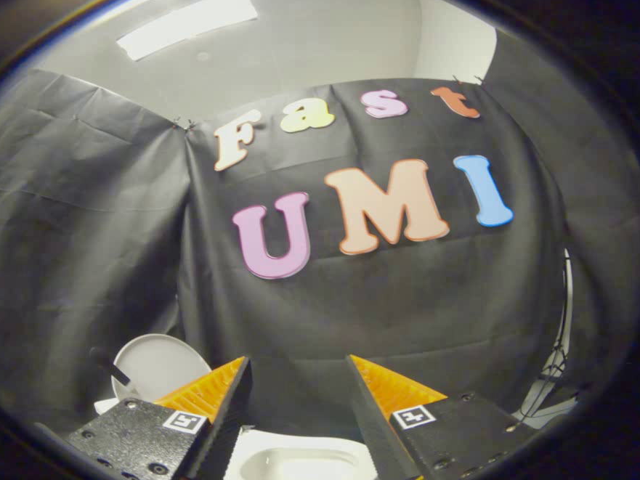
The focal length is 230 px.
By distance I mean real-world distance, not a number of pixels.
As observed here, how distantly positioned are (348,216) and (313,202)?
0.140 metres

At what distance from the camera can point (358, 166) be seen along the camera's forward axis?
81.8cm

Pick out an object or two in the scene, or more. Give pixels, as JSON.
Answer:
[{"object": "pale stand", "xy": [556, 364]}, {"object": "short dark rod", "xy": [110, 366]}, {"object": "round white lid", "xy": [155, 365]}]

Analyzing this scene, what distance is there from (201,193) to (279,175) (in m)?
0.387

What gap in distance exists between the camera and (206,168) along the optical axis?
1.024 meters

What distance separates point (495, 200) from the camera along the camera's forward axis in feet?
2.172

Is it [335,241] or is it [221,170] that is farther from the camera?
[221,170]

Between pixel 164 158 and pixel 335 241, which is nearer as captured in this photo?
pixel 335 241

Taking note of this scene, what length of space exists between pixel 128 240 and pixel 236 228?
0.433m

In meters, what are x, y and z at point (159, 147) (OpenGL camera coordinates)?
(-0.873, 0.612, -0.974)

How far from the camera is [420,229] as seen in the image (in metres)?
0.697

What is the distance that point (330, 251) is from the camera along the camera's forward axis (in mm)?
744

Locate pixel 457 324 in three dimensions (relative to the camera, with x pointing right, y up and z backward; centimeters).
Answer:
(42.6, -28.6, -57.7)

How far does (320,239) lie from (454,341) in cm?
58.0

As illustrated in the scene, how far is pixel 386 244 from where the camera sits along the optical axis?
711mm

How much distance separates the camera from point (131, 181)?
2.463 feet

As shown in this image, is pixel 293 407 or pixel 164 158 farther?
pixel 164 158

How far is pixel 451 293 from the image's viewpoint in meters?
0.614
